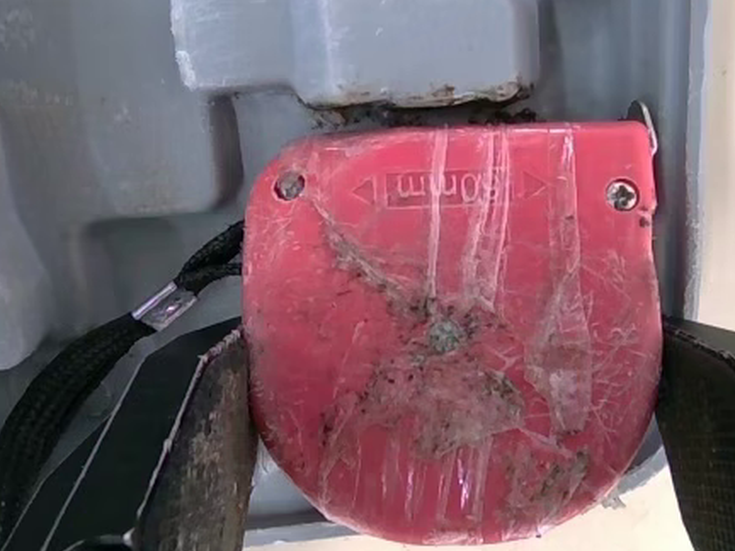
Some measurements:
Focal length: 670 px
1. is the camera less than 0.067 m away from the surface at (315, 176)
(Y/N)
N
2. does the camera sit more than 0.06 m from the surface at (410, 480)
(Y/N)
Y
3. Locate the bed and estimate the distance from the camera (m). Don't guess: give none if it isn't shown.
none
